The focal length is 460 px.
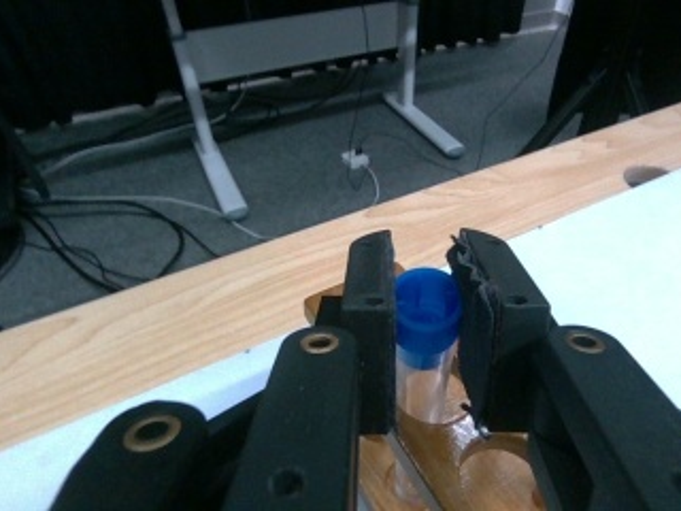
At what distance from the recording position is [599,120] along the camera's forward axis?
1366 millimetres

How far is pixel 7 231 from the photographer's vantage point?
131.6 cm

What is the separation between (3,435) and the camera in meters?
0.234

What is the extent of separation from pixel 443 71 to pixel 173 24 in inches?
48.12

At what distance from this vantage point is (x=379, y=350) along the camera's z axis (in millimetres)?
76

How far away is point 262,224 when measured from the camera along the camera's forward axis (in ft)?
4.300

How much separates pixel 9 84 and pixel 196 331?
1.774 meters

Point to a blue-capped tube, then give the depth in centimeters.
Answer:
[426,328], 8.7 centimeters

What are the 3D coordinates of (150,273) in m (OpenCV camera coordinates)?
(-0.475, 0.046, 1.205)

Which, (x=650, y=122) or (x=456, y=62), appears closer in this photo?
(x=650, y=122)

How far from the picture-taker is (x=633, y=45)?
1169 mm

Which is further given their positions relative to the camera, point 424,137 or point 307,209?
point 424,137

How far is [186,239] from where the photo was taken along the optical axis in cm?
129.0

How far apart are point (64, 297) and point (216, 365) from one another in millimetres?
1107

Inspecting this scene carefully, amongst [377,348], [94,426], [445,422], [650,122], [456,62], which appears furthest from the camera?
[456,62]

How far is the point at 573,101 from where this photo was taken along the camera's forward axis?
1.326 meters

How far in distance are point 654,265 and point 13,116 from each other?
1969 millimetres

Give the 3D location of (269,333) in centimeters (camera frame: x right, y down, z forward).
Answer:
(-4.0, 4.5, 27.0)
